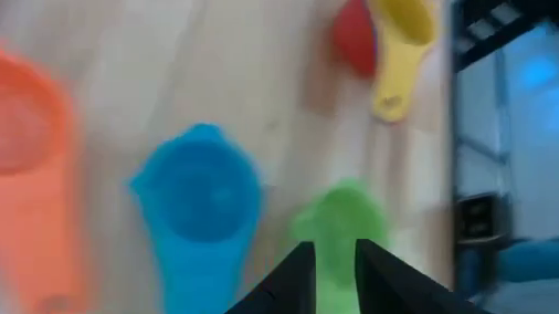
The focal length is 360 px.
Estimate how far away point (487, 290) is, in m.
0.309
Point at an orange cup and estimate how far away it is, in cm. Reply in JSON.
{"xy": [9, 117], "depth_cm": 18.3}
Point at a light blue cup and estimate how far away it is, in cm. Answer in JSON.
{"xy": [196, 186], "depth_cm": 22.6}
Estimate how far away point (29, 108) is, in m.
0.188
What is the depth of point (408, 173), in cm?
33.4
